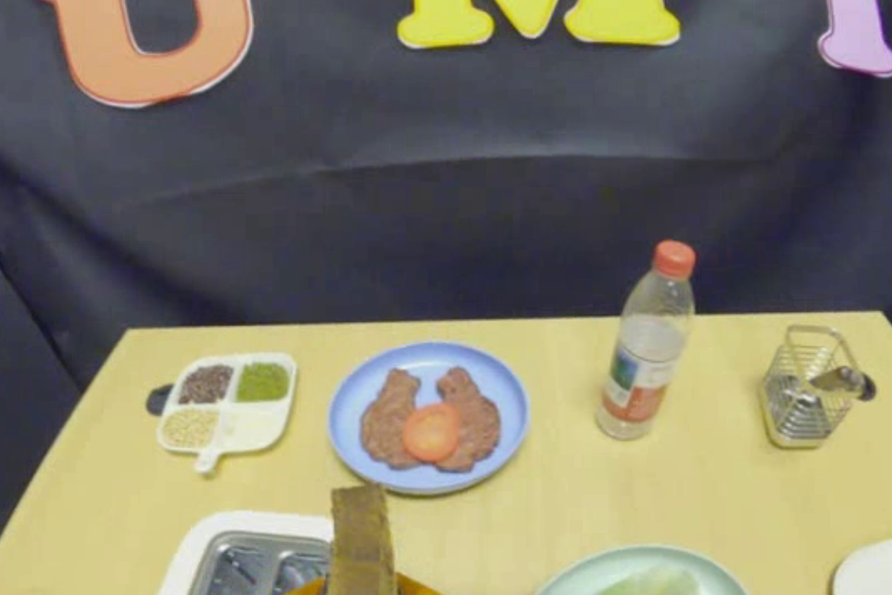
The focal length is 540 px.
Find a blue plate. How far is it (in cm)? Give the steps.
Pixel: (353, 401)
Edge pixels: (328, 417), (530, 417)
Apparent size = 530 - 328 = 202 px
Real size ~ 21.0 cm
Depth = focal length * real size / apparent size = 540 * 21.0 / 202 = 56.1 cm
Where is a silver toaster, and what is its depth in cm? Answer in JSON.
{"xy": [238, 585], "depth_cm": 29.9}
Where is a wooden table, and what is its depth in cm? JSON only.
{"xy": [755, 487], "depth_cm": 40.8}
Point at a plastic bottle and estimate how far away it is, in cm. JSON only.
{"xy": [645, 346], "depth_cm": 41.6}
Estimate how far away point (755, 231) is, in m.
0.642
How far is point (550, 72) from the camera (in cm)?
56.1
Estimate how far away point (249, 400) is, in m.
0.602
